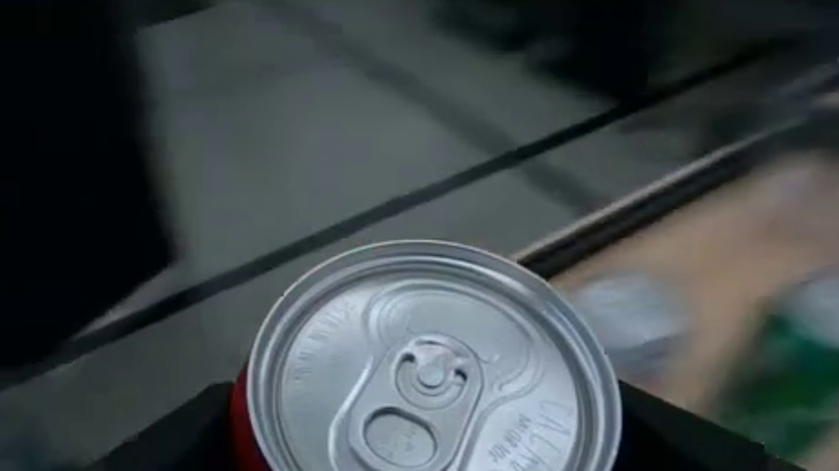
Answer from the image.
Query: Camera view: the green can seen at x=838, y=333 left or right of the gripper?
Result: Right.
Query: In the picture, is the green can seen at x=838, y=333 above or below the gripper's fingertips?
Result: Above.
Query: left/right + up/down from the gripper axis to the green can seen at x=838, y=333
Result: 22.5 cm to the right, 5.1 cm down.
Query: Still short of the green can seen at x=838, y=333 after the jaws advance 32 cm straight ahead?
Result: No.
